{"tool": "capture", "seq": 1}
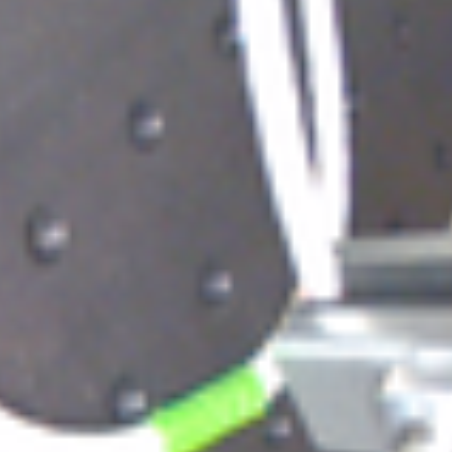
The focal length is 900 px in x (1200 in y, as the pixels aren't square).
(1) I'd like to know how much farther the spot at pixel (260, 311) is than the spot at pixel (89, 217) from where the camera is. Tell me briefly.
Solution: The gap is 2.3 centimetres.
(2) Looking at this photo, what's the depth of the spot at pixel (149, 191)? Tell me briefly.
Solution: 14.6 centimetres from the camera.
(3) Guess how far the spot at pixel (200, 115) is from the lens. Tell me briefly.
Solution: Roughly 15.5 centimetres from the viewpoint.
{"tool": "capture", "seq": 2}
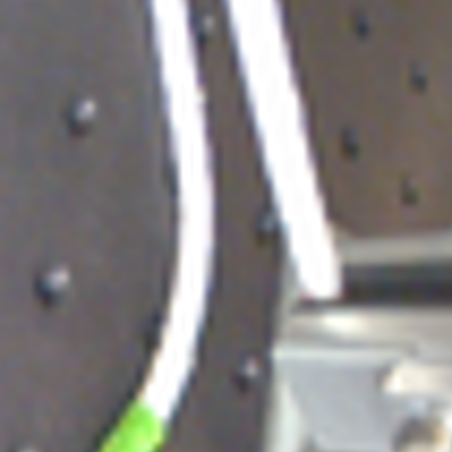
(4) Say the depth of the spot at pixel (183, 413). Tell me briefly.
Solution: 17.3 centimetres, roughly.
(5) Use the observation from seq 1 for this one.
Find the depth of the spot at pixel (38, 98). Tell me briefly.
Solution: 13.3 centimetres or so.
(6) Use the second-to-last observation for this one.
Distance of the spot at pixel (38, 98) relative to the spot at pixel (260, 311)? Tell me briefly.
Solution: Roughly 5.2 centimetres in a straight line.
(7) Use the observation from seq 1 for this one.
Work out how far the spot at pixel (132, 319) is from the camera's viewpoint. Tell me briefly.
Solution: The depth is 14.2 centimetres.
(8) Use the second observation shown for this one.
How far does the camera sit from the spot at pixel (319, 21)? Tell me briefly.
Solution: I'd estimate 21.0 centimetres.
